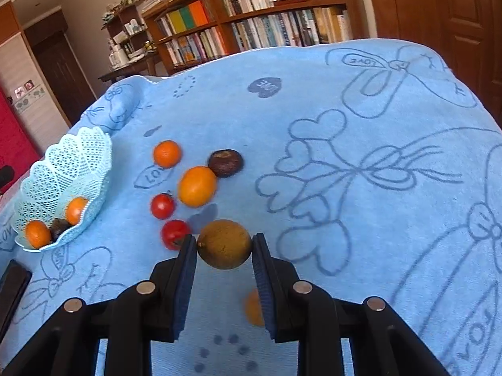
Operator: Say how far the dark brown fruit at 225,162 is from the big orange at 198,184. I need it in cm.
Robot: 4
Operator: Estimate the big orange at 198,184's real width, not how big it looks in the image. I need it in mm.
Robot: 36
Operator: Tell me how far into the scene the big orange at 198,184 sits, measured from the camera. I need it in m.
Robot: 0.24
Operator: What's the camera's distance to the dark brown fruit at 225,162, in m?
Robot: 0.26
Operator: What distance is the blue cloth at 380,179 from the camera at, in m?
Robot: 0.20
